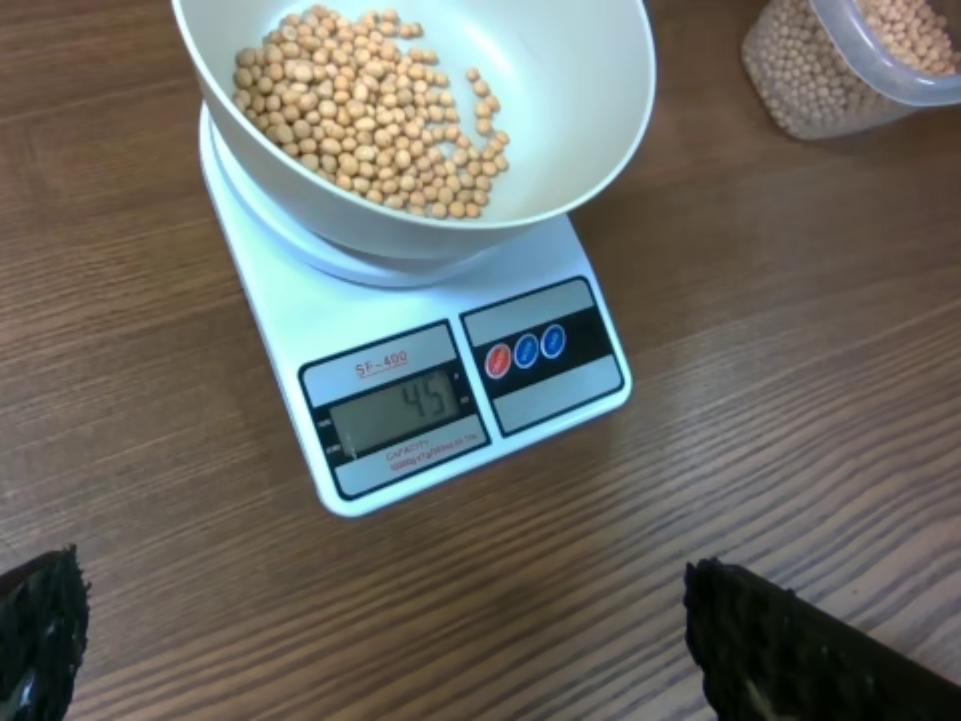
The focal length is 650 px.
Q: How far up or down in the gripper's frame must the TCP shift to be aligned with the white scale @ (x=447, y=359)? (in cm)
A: It's 4.4 cm down.
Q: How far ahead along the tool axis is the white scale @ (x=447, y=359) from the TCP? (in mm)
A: Looks like 170 mm.
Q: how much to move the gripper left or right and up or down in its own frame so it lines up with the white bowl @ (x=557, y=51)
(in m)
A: Shift 0.065 m right and 0.070 m up.
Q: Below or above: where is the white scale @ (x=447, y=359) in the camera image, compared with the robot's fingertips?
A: The white scale @ (x=447, y=359) appears above the robot's fingertips in the camera image.
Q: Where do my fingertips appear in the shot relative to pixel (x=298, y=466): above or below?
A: In the shot, the fingertips are below pixel (x=298, y=466).
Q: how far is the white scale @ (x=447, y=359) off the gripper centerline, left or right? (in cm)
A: 1.9 cm right, more or less.
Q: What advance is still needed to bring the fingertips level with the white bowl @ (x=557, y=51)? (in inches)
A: Around 8.9 in forward.
